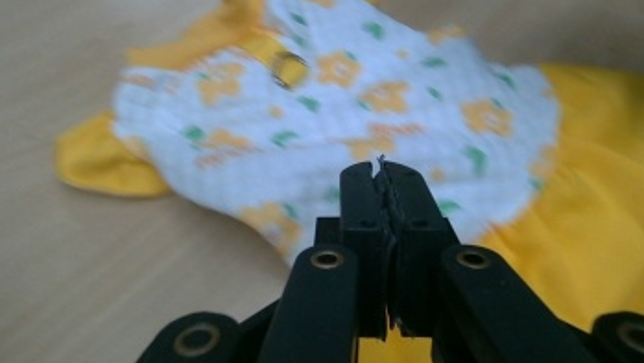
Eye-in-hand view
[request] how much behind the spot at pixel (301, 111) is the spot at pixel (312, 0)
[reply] Roughly 41 mm.
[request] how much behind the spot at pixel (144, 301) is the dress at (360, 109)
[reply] Roughly 40 mm.
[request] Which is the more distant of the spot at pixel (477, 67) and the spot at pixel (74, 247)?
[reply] The spot at pixel (477, 67).
